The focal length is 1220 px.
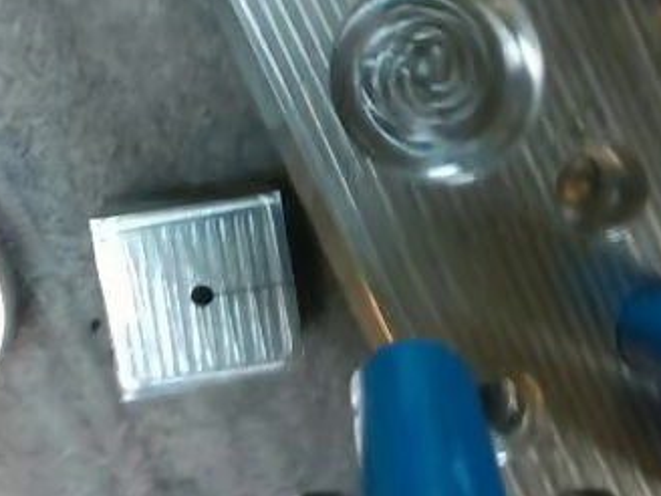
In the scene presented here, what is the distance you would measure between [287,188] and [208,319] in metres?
0.039

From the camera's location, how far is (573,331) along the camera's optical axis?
239mm

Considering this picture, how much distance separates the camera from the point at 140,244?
25.7 centimetres

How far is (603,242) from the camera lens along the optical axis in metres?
0.237

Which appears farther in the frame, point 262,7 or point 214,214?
point 214,214

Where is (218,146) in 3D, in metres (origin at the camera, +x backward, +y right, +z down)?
(-0.284, -0.026, -0.023)

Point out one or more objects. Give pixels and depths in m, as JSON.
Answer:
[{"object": "blue cylinder", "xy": [424, 476], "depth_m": 0.125}]

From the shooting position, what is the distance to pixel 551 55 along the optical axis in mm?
231

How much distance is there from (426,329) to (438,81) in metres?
0.048

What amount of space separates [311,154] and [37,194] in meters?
0.081

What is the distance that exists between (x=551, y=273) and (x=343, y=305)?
0.068m

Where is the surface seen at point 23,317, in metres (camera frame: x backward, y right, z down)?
(-0.284, -0.070, 0.016)

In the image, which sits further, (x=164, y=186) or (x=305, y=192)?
(x=164, y=186)

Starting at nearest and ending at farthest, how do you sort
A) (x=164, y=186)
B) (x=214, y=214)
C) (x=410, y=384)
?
(x=410, y=384), (x=214, y=214), (x=164, y=186)

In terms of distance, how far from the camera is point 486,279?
236mm

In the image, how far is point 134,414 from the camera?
29.1cm

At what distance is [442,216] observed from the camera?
23.3 centimetres

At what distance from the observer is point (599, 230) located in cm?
23.6
